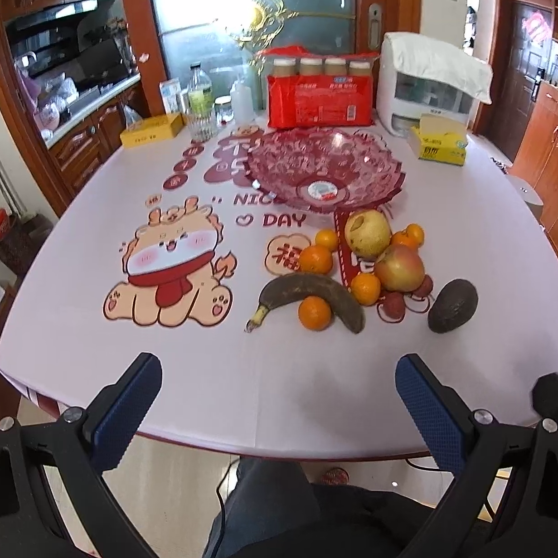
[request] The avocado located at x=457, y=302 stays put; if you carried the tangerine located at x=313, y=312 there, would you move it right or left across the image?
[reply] Right.
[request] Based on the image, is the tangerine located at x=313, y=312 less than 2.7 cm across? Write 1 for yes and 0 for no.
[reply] 0
